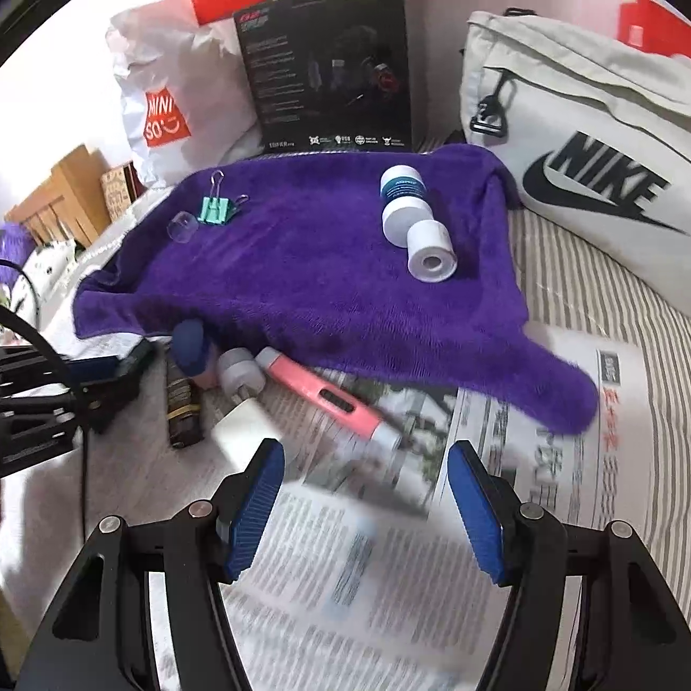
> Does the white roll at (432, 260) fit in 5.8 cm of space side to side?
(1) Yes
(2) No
(1) Yes
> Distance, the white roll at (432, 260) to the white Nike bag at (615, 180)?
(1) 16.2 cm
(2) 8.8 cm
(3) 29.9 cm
(1) 16.2 cm
